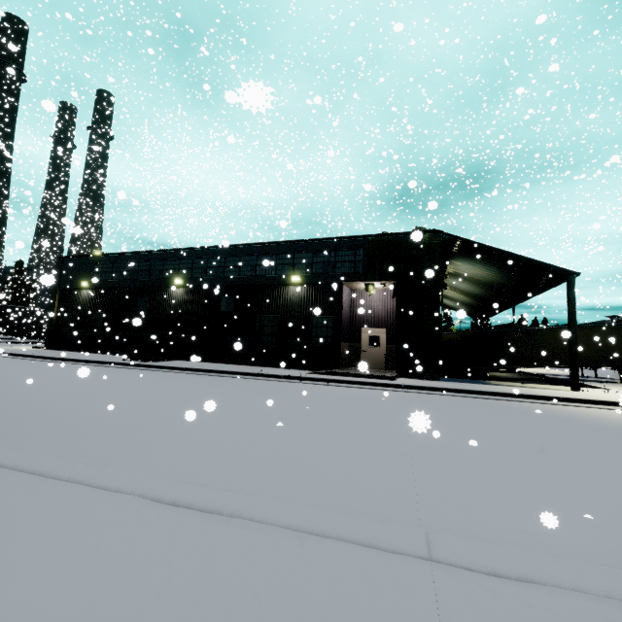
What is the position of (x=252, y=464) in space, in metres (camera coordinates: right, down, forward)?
(-0.85, 2.20, 4.48)

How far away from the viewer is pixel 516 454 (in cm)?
552

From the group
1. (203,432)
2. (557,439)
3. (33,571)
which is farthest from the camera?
(557,439)

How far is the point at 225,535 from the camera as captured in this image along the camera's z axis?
2357mm

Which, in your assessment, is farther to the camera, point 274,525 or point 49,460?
point 49,460

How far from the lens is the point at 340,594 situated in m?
1.86

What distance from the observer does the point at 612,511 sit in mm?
3590

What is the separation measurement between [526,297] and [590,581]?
890 inches

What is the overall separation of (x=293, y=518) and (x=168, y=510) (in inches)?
42.8

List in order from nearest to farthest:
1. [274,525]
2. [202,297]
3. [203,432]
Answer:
[274,525] → [203,432] → [202,297]

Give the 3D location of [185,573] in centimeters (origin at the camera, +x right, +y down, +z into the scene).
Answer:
(-79, 165, 196)

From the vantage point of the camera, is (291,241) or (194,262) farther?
(194,262)

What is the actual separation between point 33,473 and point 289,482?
274cm

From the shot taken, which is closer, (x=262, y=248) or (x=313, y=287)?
(x=313, y=287)

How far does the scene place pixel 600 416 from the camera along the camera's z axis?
9609mm

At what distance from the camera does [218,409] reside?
313 inches

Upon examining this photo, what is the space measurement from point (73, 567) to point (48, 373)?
14866mm

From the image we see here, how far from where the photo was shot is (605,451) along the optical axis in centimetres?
595

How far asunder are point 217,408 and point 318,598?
674cm

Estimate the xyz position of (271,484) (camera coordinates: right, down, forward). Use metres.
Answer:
(-0.49, 2.16, 3.87)

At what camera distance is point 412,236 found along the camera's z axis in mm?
2180

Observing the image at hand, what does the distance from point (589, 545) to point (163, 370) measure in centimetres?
1674

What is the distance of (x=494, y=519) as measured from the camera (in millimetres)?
3305
